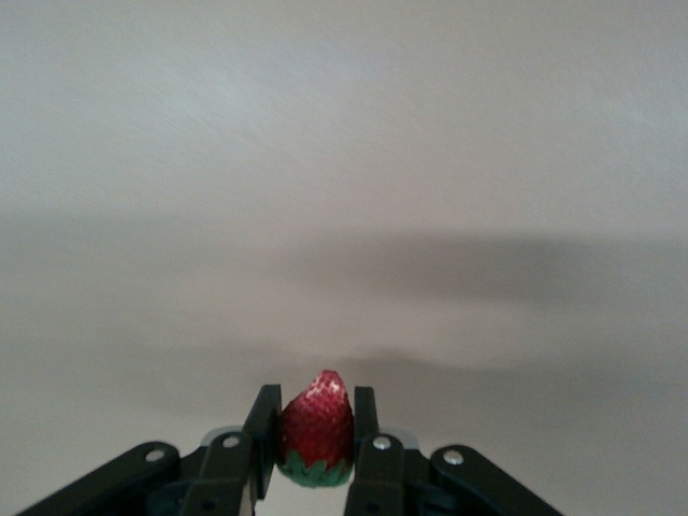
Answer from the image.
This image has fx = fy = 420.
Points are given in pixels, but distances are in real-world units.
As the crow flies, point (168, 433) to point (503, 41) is 0.258 m.
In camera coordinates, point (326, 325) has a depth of 0.209 m.
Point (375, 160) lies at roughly 0.192 m from the camera.
